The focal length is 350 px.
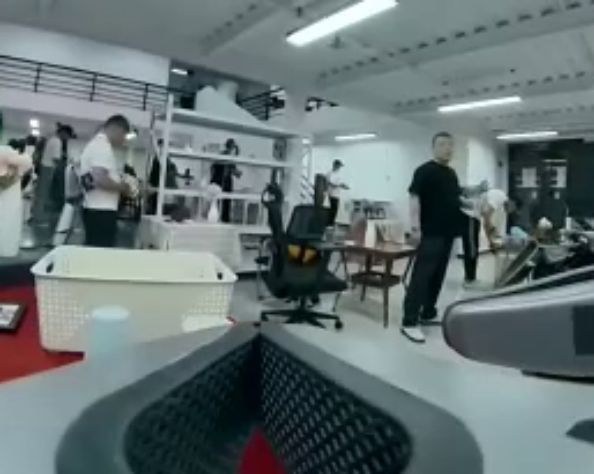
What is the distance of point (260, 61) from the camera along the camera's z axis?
160.17 inches

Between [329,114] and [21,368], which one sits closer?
[21,368]

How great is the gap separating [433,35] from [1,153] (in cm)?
395.4

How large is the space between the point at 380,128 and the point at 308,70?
62.30 inches

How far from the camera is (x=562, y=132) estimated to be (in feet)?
16.505

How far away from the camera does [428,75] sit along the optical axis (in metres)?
4.333

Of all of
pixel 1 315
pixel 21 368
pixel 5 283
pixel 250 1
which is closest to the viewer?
pixel 21 368

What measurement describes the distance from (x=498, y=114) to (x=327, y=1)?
4198 mm

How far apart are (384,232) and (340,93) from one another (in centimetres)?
243.2

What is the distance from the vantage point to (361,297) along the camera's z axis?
3.736 m

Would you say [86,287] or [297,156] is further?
[297,156]

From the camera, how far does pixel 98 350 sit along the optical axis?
425 mm

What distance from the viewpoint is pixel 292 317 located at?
9.355 ft

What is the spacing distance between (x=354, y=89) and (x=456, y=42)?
5.897ft

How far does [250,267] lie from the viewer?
3.288m

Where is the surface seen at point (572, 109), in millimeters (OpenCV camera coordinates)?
(4636, -1839, 4862)

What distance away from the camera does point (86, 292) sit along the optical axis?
513 millimetres

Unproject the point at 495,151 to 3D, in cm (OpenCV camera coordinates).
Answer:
(348.1, -134.2, 563.3)

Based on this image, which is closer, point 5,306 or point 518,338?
point 518,338

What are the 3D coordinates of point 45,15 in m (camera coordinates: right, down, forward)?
(-2.564, -2.161, 2.511)

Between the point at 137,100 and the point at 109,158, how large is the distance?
151.53 inches

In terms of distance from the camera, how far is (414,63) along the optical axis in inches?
146.46

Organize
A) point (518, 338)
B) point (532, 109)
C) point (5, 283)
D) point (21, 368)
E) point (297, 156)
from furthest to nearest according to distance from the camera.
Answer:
point (532, 109) > point (297, 156) > point (5, 283) > point (21, 368) > point (518, 338)
